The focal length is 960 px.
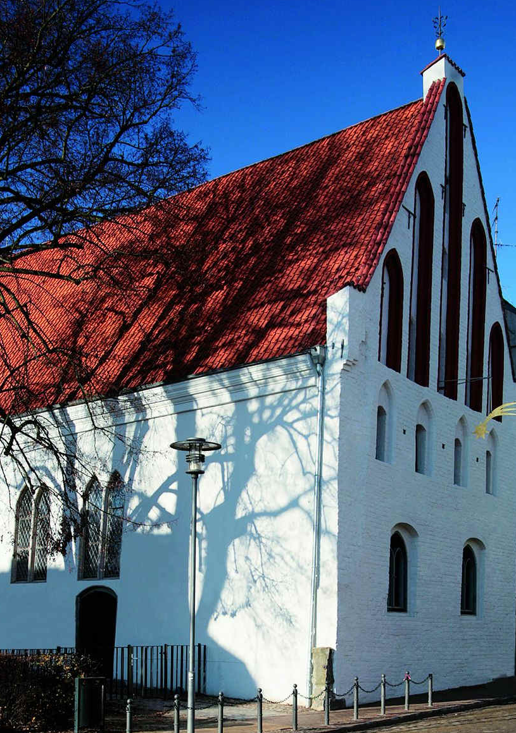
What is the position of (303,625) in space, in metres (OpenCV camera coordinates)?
(0.90, 5.12, 18.90)

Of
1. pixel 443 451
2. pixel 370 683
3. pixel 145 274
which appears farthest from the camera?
pixel 145 274

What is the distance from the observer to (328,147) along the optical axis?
88.5 feet

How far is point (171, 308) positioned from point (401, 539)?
338 inches

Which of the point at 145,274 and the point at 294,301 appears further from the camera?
the point at 145,274

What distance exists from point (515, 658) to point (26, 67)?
20890 millimetres

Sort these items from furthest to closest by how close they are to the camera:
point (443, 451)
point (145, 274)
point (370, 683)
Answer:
point (145, 274) > point (443, 451) > point (370, 683)

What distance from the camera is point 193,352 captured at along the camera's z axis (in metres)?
22.8

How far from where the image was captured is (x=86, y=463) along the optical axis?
2450 cm

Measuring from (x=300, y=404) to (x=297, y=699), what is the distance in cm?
585

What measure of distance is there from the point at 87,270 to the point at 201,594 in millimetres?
9963

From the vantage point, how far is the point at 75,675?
15262mm

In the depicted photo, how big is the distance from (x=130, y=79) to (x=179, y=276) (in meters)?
6.88

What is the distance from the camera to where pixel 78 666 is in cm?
1533

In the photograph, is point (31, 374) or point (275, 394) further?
point (31, 374)

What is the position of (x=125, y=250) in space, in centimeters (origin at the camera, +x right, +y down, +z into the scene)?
(-343, -301, 2466)

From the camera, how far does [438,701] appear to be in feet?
63.9

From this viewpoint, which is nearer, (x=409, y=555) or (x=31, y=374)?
(x=409, y=555)

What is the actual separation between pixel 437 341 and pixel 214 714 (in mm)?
10941

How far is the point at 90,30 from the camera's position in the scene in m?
19.8

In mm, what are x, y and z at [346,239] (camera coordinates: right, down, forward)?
(2051, -2946, 22220)

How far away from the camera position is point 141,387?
22937 mm

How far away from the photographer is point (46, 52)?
1944 centimetres
